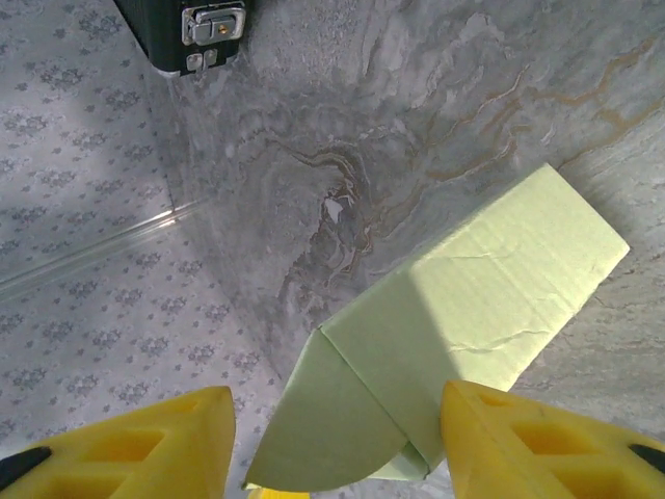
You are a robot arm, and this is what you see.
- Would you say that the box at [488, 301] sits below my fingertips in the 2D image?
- no
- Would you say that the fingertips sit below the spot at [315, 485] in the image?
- no
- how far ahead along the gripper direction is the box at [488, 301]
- 0.9in
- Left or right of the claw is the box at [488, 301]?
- right
